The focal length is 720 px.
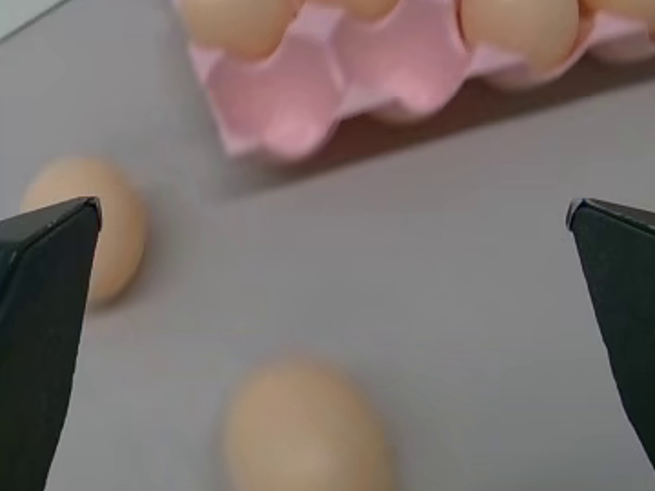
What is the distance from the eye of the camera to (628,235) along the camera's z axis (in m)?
0.094

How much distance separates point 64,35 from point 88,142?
2.70 inches

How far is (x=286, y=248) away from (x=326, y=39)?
73 millimetres

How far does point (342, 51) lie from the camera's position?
0.246 meters

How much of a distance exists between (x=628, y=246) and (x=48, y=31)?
272 millimetres

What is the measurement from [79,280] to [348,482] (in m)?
0.086

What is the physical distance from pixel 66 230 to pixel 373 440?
3.95 inches

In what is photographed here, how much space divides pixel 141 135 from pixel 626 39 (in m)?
0.172

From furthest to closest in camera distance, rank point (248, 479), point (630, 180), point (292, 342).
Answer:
point (630, 180) → point (292, 342) → point (248, 479)

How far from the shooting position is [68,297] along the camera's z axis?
3.39 inches

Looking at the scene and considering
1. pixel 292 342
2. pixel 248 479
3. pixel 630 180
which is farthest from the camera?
pixel 630 180

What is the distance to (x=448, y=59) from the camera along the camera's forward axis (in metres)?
0.251

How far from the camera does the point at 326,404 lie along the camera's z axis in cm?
16.2

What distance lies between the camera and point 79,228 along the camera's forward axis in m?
0.090

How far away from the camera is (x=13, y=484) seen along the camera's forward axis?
7.0cm

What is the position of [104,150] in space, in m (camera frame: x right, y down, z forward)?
(-0.081, -0.035, 0.254)

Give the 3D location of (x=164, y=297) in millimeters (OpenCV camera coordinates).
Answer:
(-49, 16, 217)

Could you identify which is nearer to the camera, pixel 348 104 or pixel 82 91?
pixel 348 104

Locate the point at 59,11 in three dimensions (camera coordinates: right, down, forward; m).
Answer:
(-0.119, -0.104, 0.303)

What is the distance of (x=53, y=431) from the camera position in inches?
3.18

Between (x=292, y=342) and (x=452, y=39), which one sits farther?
(x=452, y=39)

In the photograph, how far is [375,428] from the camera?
0.168 meters

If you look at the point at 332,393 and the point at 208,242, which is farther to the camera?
the point at 208,242
